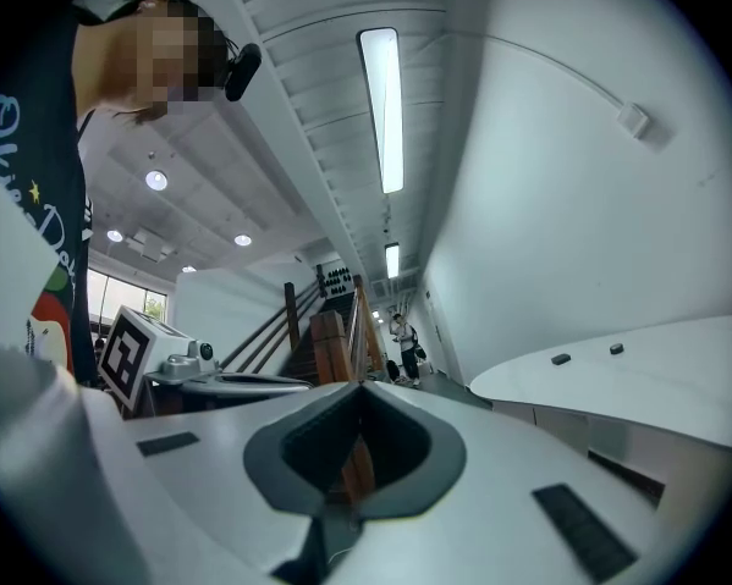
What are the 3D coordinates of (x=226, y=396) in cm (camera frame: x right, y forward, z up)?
(-10.0, 10.3, -7.6)

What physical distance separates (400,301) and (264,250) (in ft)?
13.507

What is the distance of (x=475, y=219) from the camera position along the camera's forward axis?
53.36 inches

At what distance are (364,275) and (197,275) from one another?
280.5 cm

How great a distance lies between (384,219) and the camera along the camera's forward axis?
238.9cm

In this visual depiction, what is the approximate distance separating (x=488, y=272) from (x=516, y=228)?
55.6cm

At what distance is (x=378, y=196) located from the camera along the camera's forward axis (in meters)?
1.956

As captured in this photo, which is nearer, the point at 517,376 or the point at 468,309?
the point at 517,376

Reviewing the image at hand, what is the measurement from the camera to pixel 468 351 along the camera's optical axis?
2302 millimetres

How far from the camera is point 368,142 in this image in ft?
4.318

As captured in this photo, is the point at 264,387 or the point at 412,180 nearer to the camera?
the point at 264,387

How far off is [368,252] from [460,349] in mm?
2208

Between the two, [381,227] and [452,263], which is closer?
[452,263]

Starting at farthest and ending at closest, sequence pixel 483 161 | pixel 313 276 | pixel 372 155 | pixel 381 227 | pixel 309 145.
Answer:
pixel 313 276 → pixel 381 227 → pixel 372 155 → pixel 309 145 → pixel 483 161

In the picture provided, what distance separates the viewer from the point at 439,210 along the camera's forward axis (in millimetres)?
2005

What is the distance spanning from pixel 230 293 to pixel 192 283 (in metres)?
0.570

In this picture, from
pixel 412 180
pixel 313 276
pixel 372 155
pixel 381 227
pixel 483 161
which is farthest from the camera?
pixel 313 276

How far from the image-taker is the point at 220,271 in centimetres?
201.7

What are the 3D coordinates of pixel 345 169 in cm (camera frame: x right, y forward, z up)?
(-19.2, 152.8, 117.1)

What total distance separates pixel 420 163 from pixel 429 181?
31.8 cm

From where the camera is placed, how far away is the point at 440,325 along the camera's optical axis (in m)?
3.413

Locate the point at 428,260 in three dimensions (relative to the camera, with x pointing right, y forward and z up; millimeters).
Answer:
(1094, 3096, 555)

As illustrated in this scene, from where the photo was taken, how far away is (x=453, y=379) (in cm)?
333.5
